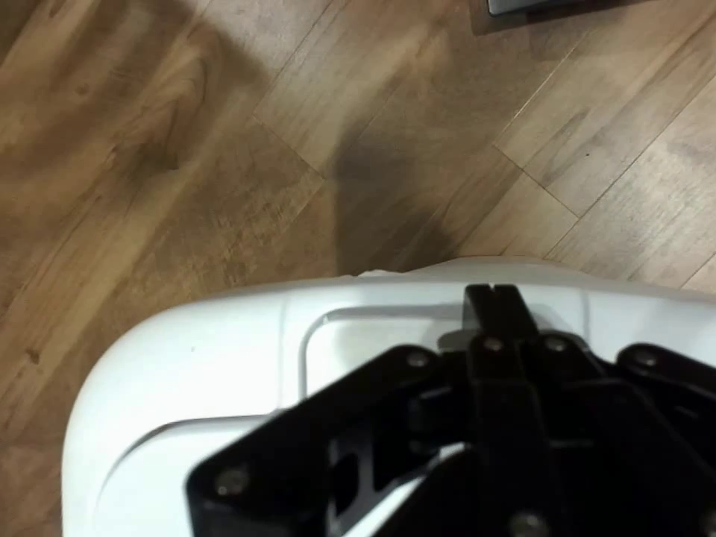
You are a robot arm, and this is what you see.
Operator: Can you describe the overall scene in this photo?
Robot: A black gripper reaches in from the bottom edge over a smooth white object with rounded corners and recessed areas. Behind it is a brown wood-look plank floor with soft shadows, and part of a dark object shows at the top edge.
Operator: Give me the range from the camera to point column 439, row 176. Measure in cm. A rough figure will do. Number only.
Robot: 75
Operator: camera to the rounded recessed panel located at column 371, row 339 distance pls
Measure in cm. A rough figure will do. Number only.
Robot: 19
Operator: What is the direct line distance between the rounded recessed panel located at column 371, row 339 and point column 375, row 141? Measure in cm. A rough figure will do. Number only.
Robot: 62
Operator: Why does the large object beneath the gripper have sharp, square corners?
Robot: It doesn't; its visible corner is broadly rounded.
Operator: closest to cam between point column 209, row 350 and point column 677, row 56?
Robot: point column 209, row 350
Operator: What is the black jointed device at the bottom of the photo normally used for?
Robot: Gripping and picking up objects
